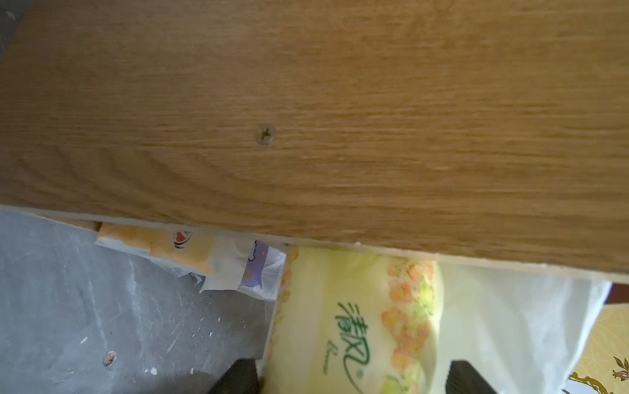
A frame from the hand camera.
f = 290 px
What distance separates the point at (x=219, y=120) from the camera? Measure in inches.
4.8

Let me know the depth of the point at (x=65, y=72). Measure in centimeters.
16.0

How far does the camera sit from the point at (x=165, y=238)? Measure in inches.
7.8

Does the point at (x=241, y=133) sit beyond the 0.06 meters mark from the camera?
yes

